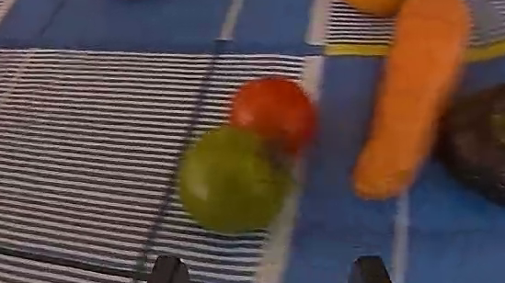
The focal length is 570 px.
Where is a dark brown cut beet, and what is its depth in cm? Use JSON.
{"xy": [497, 136], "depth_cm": 16.7}
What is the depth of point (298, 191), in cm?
18.7
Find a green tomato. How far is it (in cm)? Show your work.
Location: (231, 186)
Endpoints: (192, 144), (270, 221)
Apparent size = sqrt((270 - 192)**2 + (221 - 144)**2) = 110 px
Physical size ~ 3.3 cm
Depth = focal length * physical size / apparent size = 570 * 3.3 / 110 = 17.1 cm
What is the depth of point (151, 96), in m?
0.226
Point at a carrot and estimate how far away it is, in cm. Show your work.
Location: (430, 37)
Endpoints: (381, 84), (446, 103)
Apparent size = sqrt((446 - 381)**2 + (103 - 84)**2) = 68 px
Physical size ~ 2.4 cm
Depth = focal length * physical size / apparent size = 570 * 2.4 / 68 = 20.1 cm
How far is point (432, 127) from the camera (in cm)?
17.9
